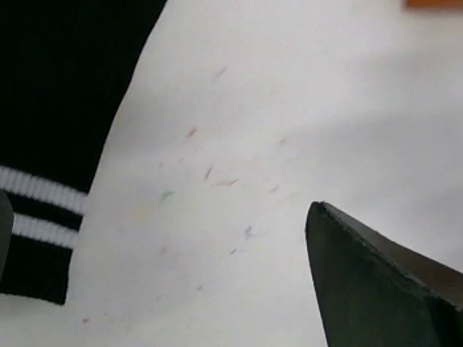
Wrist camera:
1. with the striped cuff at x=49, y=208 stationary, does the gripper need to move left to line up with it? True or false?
true
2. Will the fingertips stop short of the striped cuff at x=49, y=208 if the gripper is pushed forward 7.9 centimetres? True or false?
false
